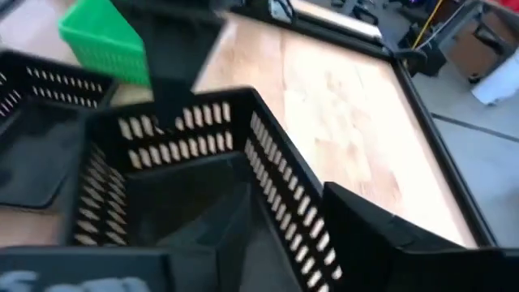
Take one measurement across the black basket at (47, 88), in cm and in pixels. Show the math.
Actual size ≈ 14.6 cm
Edges: (23, 208), (59, 64)
Size in the image = sqrt((59 - 23)^2 + (208 - 64)^2) = 148 px
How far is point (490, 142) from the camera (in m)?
2.21
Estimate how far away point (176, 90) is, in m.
0.16
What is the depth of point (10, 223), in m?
0.23
